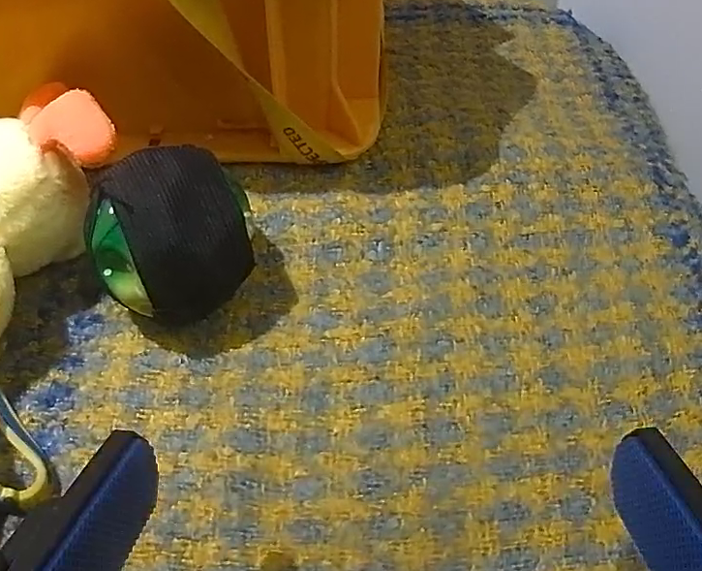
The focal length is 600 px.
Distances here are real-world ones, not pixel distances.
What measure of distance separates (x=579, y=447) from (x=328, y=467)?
0.081 metres

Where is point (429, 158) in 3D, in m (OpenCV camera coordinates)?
(0.034, -0.056, 0.258)

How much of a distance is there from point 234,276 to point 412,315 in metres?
0.064

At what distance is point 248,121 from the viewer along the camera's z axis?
253 millimetres

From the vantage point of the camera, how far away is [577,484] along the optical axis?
0.560 feet

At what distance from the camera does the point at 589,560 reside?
0.507ft

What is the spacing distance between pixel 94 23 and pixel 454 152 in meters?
0.166

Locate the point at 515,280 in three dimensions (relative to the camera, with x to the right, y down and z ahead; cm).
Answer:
(6.2, -0.2, 22.0)

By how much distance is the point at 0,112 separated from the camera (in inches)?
9.62

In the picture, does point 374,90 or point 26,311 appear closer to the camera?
point 26,311

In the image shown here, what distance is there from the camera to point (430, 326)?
0.208 meters

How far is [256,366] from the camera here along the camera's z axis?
0.201 meters

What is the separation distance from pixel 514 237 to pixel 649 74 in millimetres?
183

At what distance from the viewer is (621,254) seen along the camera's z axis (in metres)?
0.225

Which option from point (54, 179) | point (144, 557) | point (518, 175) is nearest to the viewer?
point (144, 557)

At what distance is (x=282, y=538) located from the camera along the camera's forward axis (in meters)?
0.163

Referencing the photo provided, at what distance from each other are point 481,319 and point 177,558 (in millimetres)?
131

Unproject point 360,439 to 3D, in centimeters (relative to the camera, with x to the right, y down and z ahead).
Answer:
(0.3, 4.9, 18.4)

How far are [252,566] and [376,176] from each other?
0.163m

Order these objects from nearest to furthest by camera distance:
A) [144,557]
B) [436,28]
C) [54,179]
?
[144,557] < [54,179] < [436,28]

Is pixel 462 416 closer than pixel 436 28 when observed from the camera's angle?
Yes

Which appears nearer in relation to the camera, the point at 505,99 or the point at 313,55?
the point at 313,55

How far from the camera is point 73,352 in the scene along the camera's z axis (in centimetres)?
20.5
